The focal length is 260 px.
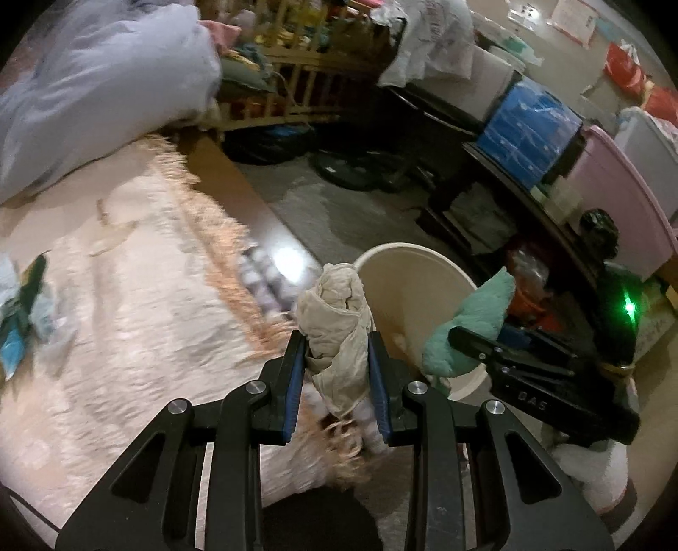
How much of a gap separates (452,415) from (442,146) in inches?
51.05

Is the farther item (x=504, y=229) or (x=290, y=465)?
(x=504, y=229)

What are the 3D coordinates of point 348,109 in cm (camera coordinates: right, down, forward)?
(6.3, -82.1, 109.9)

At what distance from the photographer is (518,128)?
631 mm

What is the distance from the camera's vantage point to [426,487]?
4.2cm

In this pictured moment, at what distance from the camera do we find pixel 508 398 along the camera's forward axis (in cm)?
11.4

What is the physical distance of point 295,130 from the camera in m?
1.014

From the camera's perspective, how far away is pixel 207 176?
285 millimetres

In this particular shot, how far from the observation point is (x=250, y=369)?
170 mm

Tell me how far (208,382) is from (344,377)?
111 millimetres

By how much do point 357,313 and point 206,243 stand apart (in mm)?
161

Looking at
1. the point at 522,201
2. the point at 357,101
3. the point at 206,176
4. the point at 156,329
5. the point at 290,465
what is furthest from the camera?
the point at 357,101

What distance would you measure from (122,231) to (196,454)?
24.9cm

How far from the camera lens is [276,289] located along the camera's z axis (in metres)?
0.203

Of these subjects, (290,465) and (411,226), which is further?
(411,226)

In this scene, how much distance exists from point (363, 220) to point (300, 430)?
0.938m

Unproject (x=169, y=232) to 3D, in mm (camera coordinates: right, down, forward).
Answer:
(-162, -43, 215)

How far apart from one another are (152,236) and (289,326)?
0.165 m

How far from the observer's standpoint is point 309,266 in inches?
9.78

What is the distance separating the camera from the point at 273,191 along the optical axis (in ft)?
3.215

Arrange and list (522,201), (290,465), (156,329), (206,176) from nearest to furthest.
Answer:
(290,465), (156,329), (206,176), (522,201)

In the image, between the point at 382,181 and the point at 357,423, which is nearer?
the point at 357,423

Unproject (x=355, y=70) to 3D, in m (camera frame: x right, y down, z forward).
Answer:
(0.090, -0.928, 0.908)
